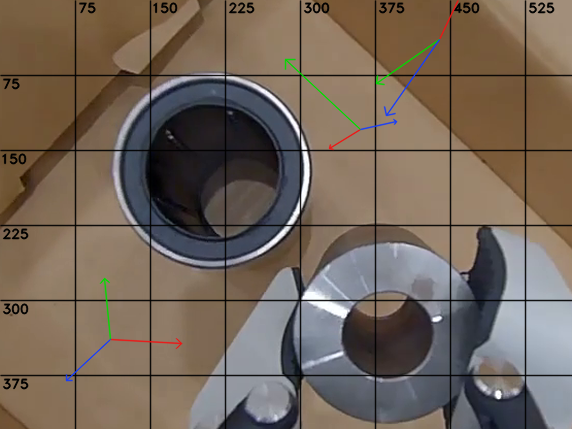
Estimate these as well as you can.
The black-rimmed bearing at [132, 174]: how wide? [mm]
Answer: 50
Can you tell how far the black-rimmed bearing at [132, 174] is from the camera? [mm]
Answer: 128
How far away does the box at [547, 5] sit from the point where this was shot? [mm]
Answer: 131
